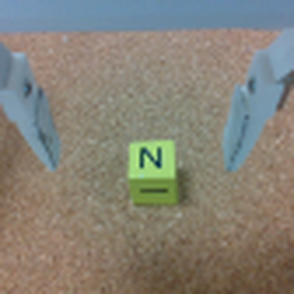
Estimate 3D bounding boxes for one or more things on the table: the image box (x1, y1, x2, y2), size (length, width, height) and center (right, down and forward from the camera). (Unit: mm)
green letter cube: [130, 140, 178, 203], [36, 35, 36], [6, 20, 279] mm

